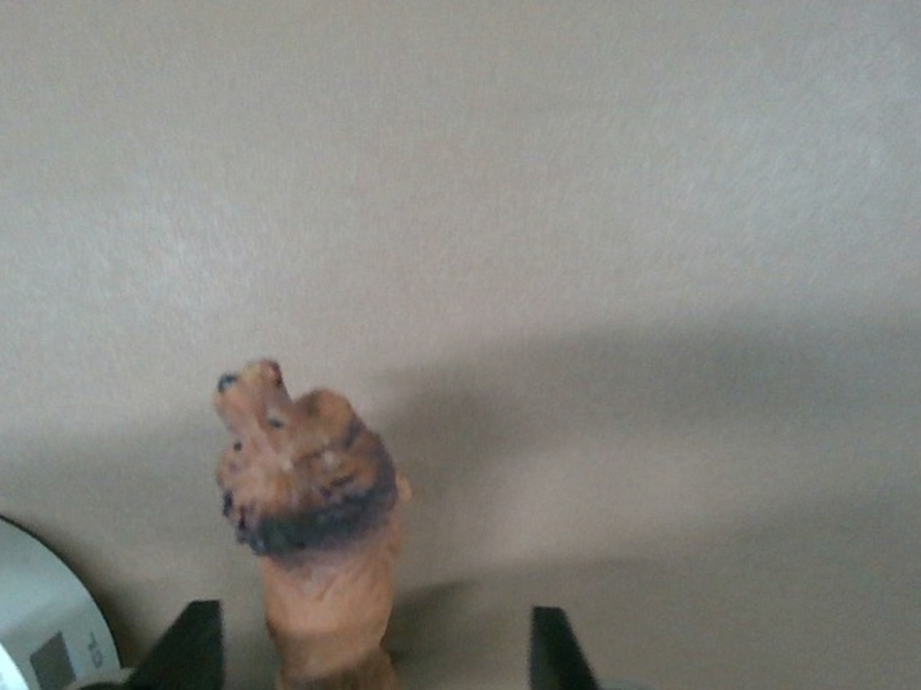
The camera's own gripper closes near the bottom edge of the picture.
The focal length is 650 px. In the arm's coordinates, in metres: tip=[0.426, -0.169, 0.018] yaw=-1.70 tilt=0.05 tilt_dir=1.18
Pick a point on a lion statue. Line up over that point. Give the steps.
Lion statue: at (312, 539)
Where the gripper would land: (376, 657)
Offset right in the image ≈ -0.006 m
Offset up in the image ≈ 0.042 m
Image right, in the arm's axes = (cos(yaw), sin(yaw)) = (cos(-1.70), sin(-1.70)) = (-0.129, -0.992)
Image up, in the arm's axes = (-sin(yaw), cos(yaw)) = (0.992, -0.129)
Move = offset right × image right + offset up × image up = -0.006 × (-0.129, -0.992) + 0.042 × (0.992, -0.129) = (0.042, 0.001) m
New position = tip + move = (0.426, -0.169) + (0.042, 0.001) = (0.468, -0.168) m
Distance to move = √(0.042² + 0.001²) = 0.042 m
Lined up before moving (within 0.02 m)? 0.042 ≥ 0.02, so no
